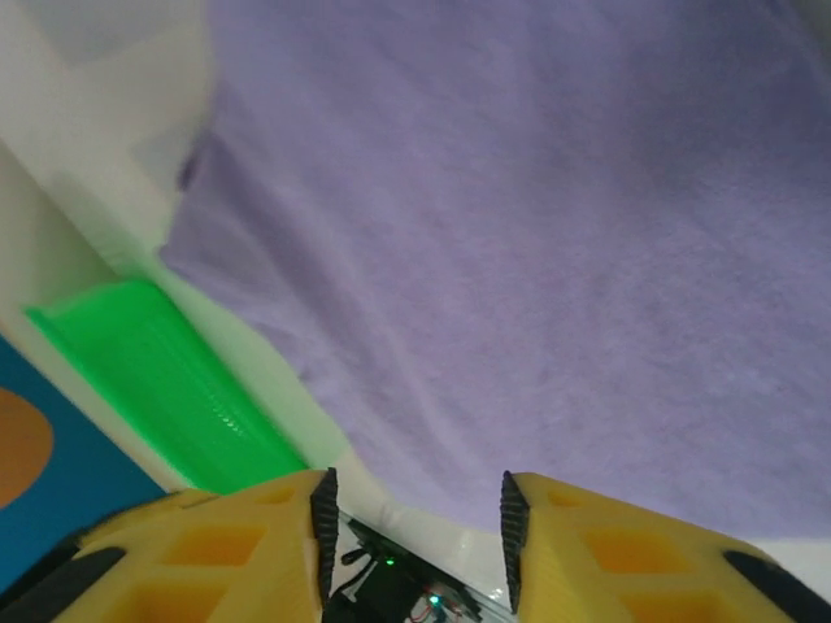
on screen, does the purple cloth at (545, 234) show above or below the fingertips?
above
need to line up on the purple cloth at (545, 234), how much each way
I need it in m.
right: 0.04, up: 0.03
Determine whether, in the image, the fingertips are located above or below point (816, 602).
above
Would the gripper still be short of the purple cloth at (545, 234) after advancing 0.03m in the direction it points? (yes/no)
yes
